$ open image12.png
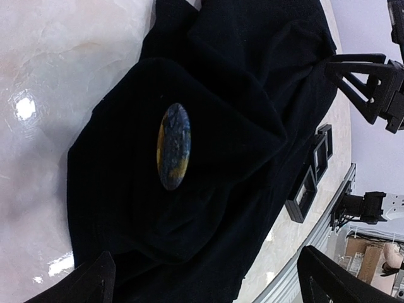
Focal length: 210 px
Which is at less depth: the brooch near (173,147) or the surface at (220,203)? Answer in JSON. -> {"estimate": "brooch near (173,147)"}
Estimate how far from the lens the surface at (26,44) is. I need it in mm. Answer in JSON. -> {"estimate_mm": 96}
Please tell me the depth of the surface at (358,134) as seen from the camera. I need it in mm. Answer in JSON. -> {"estimate_mm": 626}
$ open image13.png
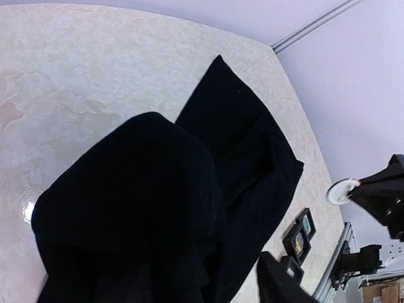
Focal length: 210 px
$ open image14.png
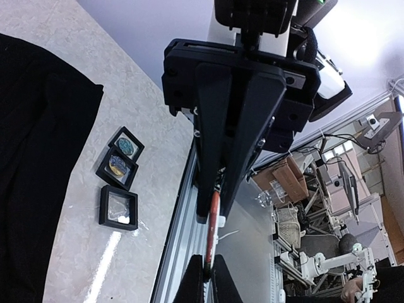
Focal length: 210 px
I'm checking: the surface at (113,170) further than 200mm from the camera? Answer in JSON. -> {"estimate": true}
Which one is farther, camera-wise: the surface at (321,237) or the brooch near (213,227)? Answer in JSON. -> {"estimate": "surface at (321,237)"}
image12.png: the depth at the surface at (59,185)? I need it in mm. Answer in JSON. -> {"estimate_mm": 119}
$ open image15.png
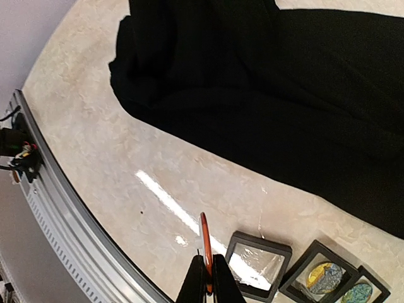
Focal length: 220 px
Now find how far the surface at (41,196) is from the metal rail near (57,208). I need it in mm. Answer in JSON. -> {"estimate_mm": 63}
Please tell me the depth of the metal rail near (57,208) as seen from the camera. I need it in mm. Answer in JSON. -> {"estimate_mm": 324}
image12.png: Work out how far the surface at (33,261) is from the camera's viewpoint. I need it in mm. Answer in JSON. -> {"estimate_mm": 105}
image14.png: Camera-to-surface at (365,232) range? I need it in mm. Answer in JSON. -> {"estimate_mm": 2846}
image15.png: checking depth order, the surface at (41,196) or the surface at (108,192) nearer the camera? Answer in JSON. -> {"estimate": "surface at (108,192)"}
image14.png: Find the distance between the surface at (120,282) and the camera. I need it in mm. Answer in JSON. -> {"estimate_mm": 303}
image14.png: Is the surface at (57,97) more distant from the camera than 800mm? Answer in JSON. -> {"estimate": false}
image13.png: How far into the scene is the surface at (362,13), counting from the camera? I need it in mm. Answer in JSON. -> {"estimate_mm": 509}
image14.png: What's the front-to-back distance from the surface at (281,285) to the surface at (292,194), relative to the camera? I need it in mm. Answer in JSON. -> {"estimate_mm": 249}
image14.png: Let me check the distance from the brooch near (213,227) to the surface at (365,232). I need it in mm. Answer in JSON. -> {"estimate_mm": 4134}
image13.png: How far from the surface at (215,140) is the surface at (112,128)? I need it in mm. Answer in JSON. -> {"estimate_mm": 165}
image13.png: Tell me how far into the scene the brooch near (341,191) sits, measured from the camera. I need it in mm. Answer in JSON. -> {"estimate_mm": 211}
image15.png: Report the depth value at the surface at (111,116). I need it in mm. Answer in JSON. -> {"estimate_mm": 302}
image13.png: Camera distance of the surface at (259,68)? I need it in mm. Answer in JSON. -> {"estimate_mm": 572}
